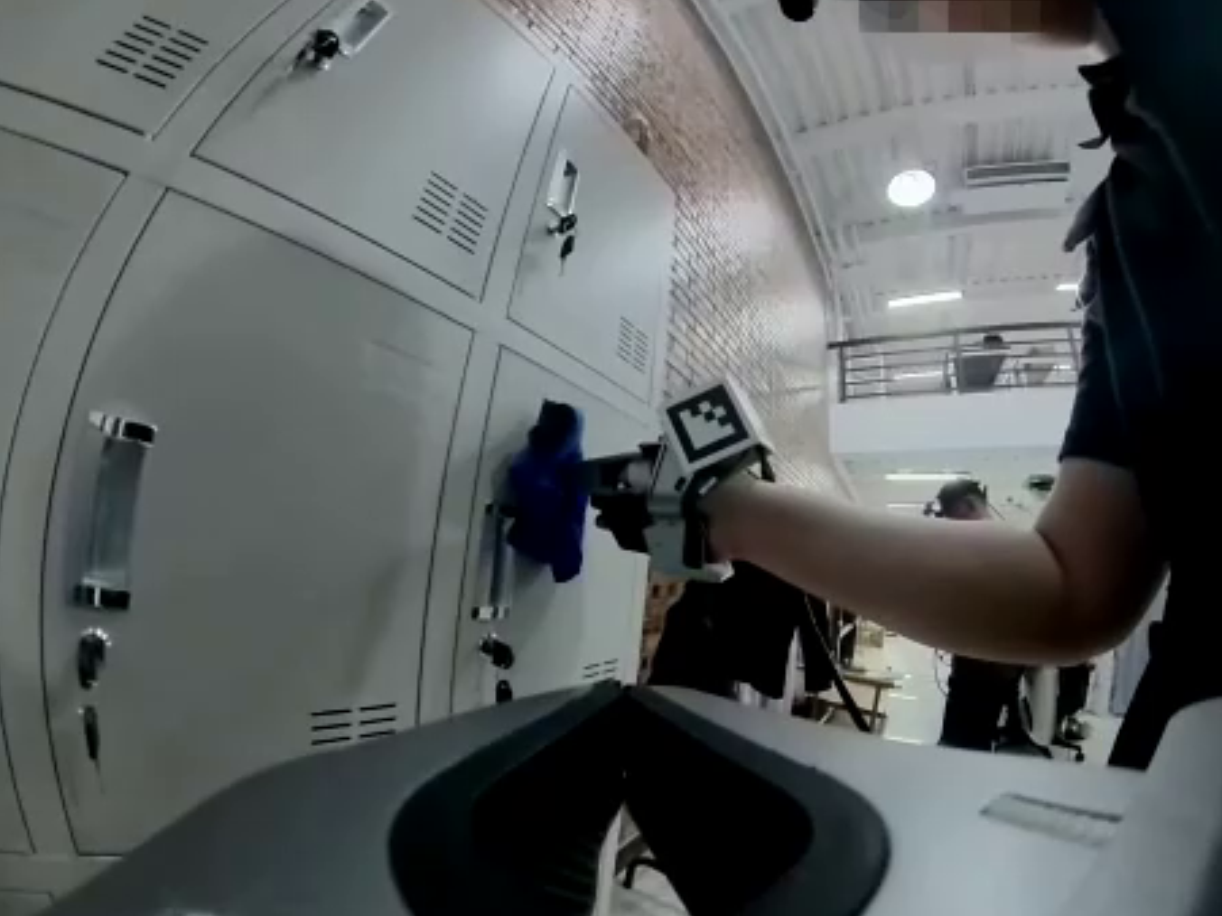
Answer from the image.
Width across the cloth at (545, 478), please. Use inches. 3
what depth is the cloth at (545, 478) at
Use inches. 14
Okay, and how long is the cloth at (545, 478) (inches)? 6
